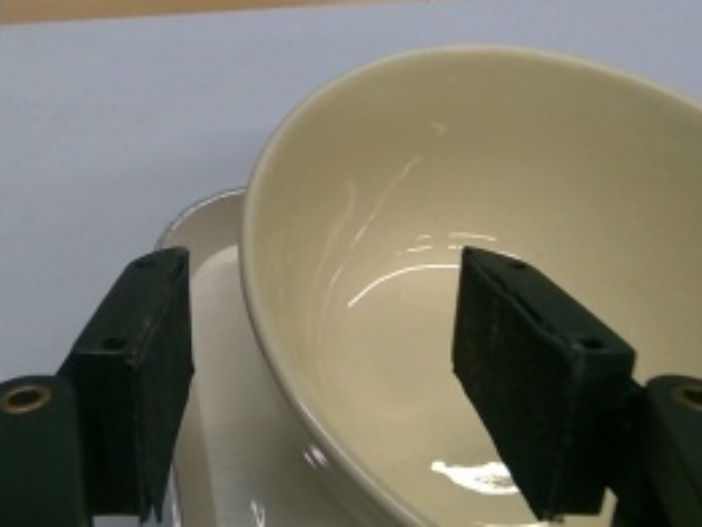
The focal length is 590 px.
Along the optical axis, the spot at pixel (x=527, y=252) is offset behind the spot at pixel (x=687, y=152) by 1.0 inches.
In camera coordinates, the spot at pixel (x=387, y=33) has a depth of 10.3 inches.
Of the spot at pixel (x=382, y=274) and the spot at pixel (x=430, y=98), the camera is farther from the spot at pixel (x=382, y=274).
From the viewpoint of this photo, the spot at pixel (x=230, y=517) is 5.3 inches away.
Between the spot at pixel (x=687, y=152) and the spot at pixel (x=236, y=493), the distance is 5.2 inches.
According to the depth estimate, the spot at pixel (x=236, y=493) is 5.4 inches from the camera.
